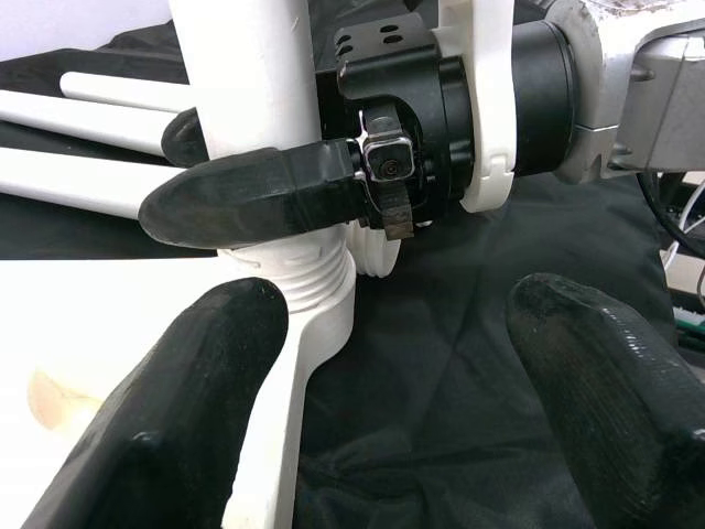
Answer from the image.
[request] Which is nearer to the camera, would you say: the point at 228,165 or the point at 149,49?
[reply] The point at 228,165
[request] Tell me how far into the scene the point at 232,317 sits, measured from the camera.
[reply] 78 millimetres
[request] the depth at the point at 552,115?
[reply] 133 millimetres
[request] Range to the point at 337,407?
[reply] 190 millimetres
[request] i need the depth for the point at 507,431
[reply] 181 millimetres
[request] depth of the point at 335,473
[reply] 171 millimetres
